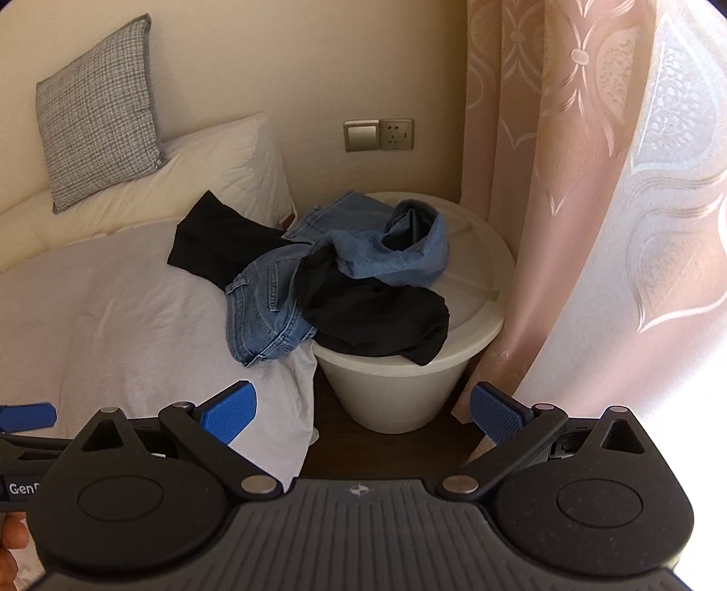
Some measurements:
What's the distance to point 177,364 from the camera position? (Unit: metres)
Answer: 0.466 metres
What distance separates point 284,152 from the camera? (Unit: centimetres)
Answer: 78.4 centimetres
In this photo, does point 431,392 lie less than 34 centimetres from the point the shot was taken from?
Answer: no
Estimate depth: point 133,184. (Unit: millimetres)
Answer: 612 millimetres
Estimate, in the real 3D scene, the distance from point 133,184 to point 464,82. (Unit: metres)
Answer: 0.819 metres
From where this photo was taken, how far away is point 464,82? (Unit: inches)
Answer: 25.6 inches
